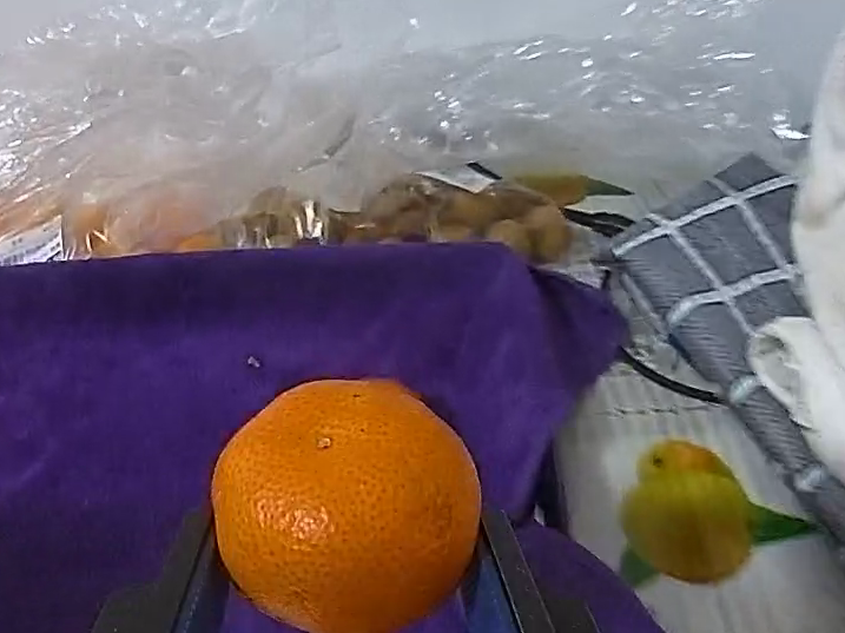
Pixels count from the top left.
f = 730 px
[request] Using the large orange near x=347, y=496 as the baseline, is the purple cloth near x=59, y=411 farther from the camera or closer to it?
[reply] farther
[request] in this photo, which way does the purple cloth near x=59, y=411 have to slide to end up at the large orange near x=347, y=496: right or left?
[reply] right
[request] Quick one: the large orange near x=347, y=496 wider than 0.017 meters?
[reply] yes
